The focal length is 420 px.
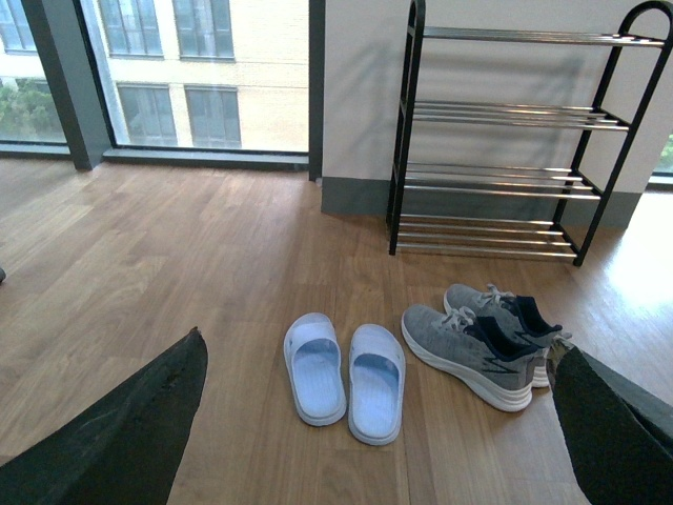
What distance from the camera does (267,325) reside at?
2.785 feet

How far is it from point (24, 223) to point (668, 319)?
1704mm

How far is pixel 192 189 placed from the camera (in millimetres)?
1469

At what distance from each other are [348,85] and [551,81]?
520 millimetres

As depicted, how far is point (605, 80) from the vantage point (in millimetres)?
1027

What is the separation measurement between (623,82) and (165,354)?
130.5 cm

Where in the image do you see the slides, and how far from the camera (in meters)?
(312,367), 0.721 meters

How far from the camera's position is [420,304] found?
898 mm

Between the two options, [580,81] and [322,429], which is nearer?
[322,429]

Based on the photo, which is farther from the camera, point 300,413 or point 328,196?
point 328,196

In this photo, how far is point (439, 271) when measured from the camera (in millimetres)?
1011

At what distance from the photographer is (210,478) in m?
0.590

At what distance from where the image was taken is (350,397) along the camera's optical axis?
674 millimetres

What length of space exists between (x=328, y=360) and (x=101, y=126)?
1.527m

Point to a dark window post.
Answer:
(64, 85)

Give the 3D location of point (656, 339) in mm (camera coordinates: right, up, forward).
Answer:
(635, -159, 822)

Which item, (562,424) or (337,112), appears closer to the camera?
(562,424)

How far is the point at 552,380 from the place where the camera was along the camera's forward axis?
0.097 m

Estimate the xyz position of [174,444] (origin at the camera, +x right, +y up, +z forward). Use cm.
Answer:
(-3.3, -3.8, 8.5)
